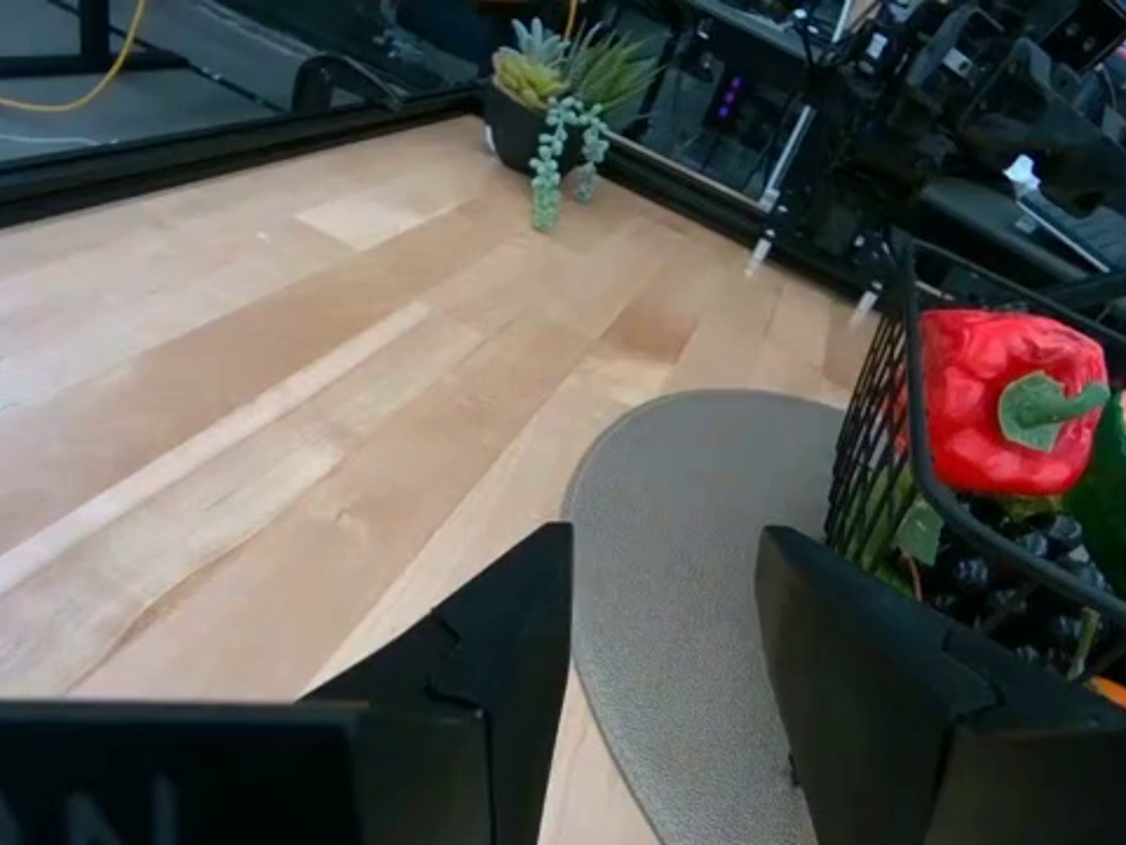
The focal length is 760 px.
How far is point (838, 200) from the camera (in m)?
0.694
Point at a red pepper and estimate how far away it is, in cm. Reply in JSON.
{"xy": [1012, 367], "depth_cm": 27.5}
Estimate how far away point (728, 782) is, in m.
0.253
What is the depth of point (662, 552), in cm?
33.5
